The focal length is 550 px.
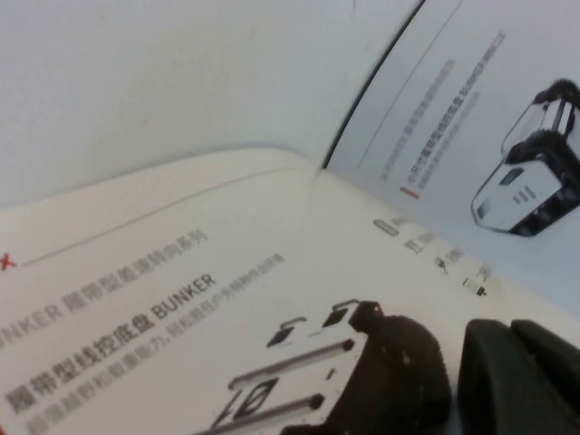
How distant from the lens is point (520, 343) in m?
0.099

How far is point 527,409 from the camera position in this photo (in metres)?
0.078

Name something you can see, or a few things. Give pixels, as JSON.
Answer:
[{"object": "glossy page", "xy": [182, 255]}]

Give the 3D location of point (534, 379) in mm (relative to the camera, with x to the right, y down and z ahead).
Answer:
(39, 24, 86)

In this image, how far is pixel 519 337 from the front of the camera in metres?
0.102

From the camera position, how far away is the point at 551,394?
8.2 cm

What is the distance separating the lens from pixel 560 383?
87 millimetres

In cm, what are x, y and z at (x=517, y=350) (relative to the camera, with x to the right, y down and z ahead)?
(4.0, 2.2, 9.6)

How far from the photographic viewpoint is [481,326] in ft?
0.352

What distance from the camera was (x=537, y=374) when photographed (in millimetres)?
88

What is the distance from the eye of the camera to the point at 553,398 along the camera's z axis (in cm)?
8.1
